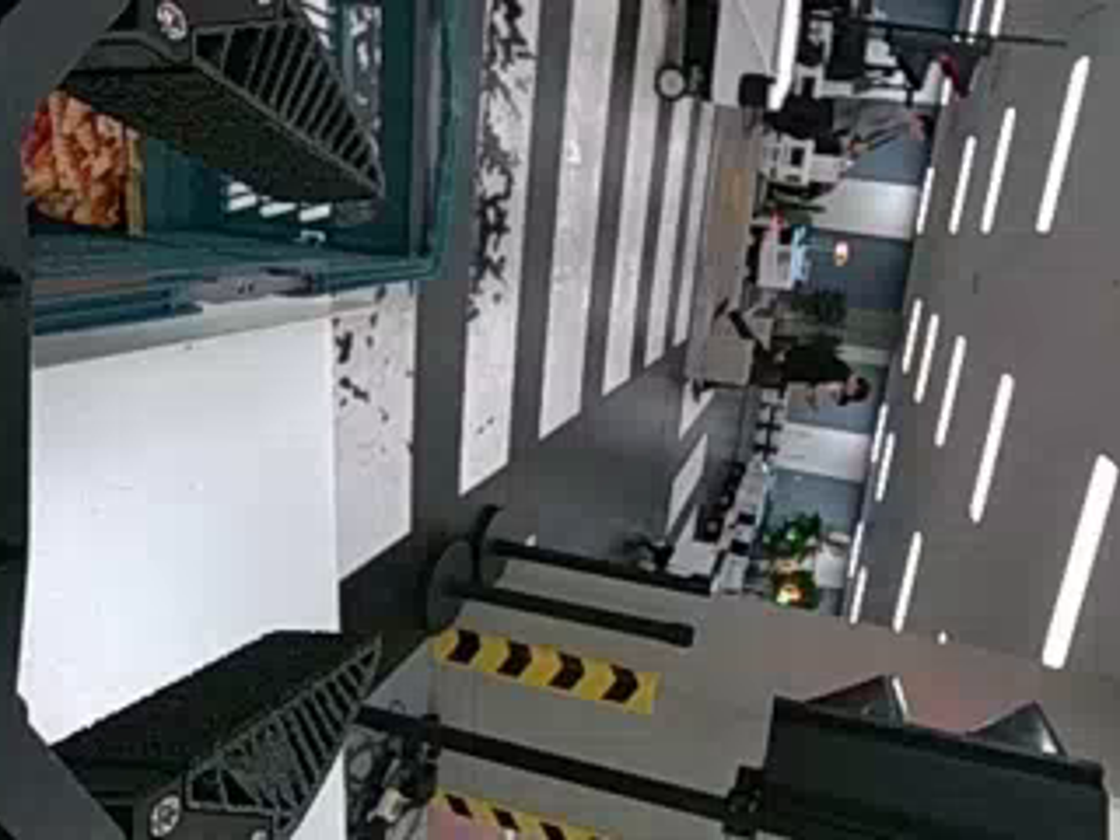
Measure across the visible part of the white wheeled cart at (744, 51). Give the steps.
True span ≈ 61.8 cm
Opposite edges: (683, 47), (795, 56)
Span in the image = √((795 − 683)² + (56 − 47)²) = 112 px
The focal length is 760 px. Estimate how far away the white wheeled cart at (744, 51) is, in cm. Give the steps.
Depth = focal length × true span ÷ span in the image = 760 × 61.8 ÷ 112 = 419.4 cm
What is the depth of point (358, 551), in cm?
207.8
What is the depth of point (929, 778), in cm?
164.2
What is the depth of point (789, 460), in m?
14.241
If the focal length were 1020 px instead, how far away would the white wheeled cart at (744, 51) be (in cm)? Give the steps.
Depth = focal length × true span ÷ span in the image = 1020 × 61.8 ÷ 112 = 562.8 cm
